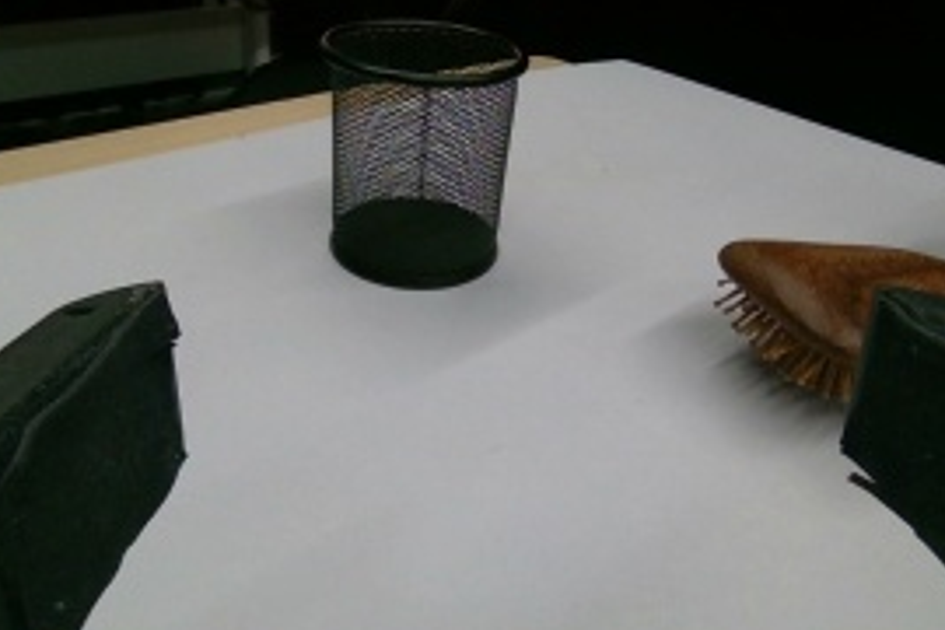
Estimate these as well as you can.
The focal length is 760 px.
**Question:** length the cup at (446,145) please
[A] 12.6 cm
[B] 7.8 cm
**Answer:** A

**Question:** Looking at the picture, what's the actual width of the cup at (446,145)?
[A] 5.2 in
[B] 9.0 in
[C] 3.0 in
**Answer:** C

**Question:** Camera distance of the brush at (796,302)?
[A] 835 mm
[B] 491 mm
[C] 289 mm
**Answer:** C

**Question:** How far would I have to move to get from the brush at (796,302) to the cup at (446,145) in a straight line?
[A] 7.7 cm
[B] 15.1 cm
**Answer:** B

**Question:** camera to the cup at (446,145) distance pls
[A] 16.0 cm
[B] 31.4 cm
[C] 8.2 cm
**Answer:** B

